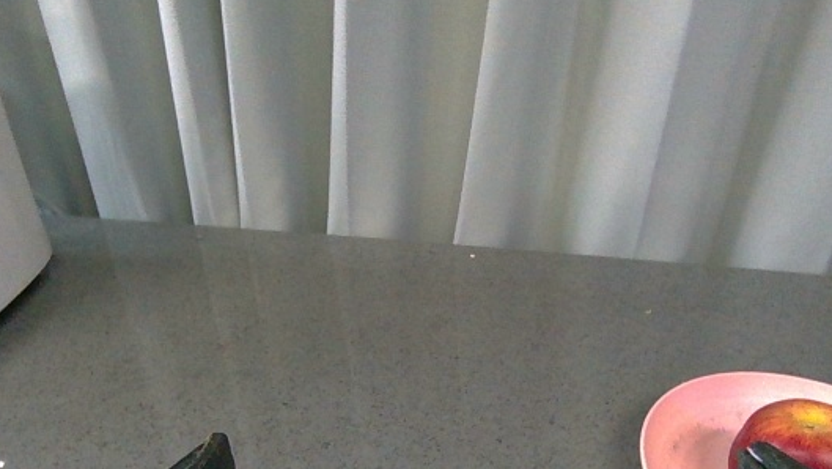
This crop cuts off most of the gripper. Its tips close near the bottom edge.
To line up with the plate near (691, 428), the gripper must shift right.
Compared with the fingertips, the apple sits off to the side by 22cm to the right.
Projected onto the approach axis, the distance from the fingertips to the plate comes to 28cm.
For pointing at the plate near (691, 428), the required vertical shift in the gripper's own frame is down.
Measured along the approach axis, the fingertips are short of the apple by 20cm.
